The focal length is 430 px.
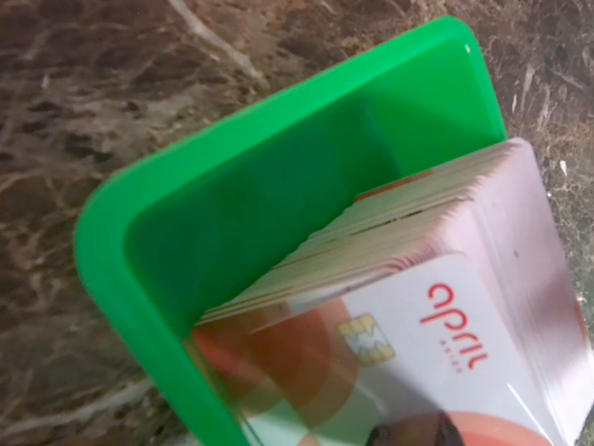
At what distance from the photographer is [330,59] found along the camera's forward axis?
0.128m

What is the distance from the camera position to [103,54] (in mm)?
104

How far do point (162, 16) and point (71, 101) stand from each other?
0.027 m

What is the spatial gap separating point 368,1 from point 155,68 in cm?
6.8

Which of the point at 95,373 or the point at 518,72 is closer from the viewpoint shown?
the point at 95,373

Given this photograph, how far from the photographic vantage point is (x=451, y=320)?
7.3 cm

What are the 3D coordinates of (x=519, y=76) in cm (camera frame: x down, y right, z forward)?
(-6.1, 9.8, 17.0)

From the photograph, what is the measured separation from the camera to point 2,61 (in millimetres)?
97

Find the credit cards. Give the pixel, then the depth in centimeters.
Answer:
[407,358], 7.9 centimeters

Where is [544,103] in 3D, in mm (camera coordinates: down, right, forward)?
(-53, 117, 180)

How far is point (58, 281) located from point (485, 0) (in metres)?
0.167

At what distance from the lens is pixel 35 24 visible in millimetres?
99

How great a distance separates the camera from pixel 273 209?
0.390ft

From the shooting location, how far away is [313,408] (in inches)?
3.60

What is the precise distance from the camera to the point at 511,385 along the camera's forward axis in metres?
0.074

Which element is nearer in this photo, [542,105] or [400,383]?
[400,383]

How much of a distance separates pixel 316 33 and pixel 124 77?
52 mm
